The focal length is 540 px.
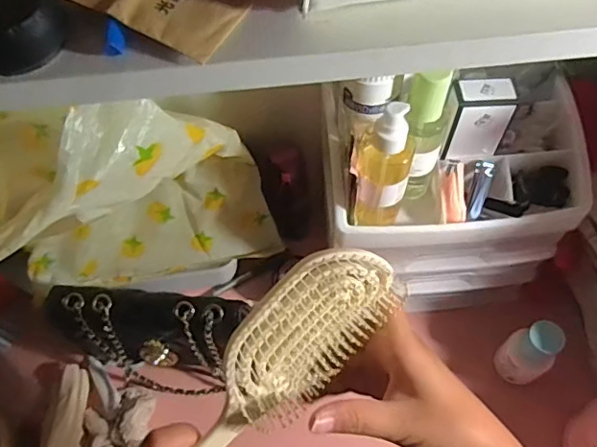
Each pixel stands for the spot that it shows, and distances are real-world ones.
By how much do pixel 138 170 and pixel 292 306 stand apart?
154mm

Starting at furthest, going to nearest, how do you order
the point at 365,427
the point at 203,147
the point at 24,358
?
the point at 24,358, the point at 203,147, the point at 365,427

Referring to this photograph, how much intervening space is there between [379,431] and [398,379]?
3.2cm

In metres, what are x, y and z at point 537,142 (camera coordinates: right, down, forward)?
(0.233, -0.079, 0.528)

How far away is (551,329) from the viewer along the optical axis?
544mm

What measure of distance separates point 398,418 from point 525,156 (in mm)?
307

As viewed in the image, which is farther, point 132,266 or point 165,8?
point 132,266

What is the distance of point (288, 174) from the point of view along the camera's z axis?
1.993 ft

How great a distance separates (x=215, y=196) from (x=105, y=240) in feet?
0.474

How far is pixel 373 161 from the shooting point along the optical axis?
1.516 feet

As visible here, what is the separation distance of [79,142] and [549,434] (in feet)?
1.897

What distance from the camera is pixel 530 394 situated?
635 mm

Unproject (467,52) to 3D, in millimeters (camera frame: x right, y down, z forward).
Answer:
(76, -77, 241)

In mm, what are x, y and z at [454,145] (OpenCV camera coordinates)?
(139, -70, 482)

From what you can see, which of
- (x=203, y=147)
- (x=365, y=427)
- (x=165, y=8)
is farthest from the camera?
(x=203, y=147)

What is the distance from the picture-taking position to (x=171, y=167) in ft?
1.331

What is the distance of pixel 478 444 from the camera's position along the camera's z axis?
298 millimetres

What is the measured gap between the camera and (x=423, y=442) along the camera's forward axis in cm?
29.9

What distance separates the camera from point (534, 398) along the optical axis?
632 mm

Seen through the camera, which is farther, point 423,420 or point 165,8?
point 423,420

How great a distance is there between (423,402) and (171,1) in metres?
0.246

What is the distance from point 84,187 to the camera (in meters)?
0.345

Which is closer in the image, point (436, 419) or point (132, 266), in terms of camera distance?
point (436, 419)
